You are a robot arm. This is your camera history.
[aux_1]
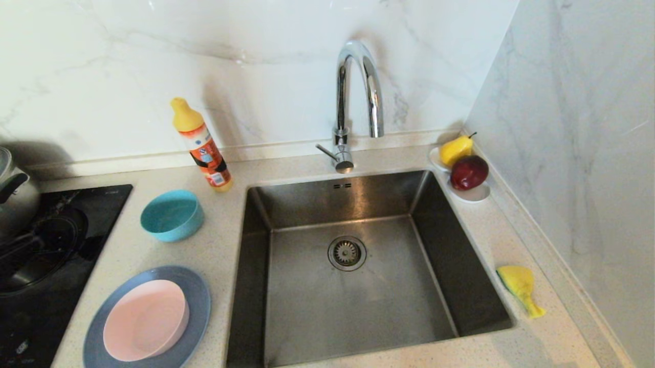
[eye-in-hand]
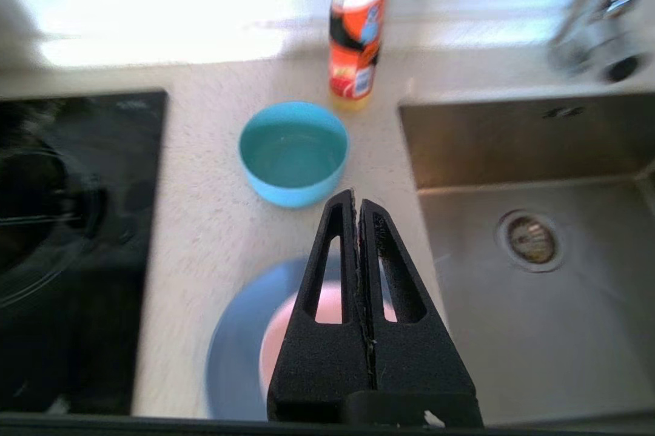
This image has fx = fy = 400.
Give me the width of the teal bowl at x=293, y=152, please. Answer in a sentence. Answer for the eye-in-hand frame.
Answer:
I'd estimate 0.112 m.
